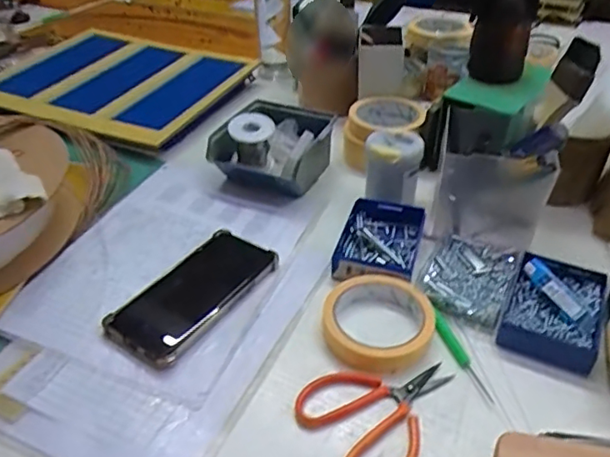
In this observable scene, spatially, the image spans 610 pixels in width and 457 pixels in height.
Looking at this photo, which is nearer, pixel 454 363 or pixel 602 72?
pixel 454 363

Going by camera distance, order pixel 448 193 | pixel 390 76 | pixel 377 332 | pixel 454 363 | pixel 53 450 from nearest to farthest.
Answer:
pixel 53 450, pixel 454 363, pixel 377 332, pixel 448 193, pixel 390 76

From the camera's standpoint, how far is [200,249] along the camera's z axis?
600mm

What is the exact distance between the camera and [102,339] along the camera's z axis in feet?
1.670

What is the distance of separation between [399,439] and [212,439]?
0.141 metres

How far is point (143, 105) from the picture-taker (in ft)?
3.156

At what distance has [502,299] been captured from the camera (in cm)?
52.1

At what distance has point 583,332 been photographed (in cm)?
49.7

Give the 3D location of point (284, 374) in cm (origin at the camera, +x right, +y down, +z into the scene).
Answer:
(-1.7, 12.2, 47.4)

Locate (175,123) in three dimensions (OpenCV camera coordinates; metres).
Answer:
(-0.183, -0.148, 0.806)

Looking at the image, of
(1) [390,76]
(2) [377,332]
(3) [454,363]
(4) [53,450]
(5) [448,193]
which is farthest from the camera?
(1) [390,76]

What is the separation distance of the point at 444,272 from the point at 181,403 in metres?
0.273

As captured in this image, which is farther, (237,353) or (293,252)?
(293,252)

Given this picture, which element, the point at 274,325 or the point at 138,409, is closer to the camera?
the point at 138,409

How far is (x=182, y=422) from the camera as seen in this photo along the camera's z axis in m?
0.440

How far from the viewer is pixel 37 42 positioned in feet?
3.787

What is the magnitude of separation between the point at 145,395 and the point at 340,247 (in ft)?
0.772

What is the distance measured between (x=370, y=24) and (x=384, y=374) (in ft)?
1.690

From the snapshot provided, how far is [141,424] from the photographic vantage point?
0.442m

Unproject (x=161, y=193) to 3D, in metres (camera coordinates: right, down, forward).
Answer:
(-0.176, -0.043, 0.700)

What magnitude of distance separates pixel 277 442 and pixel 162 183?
39.5 cm

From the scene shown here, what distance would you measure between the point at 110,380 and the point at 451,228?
1.222ft

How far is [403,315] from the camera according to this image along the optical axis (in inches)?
21.14
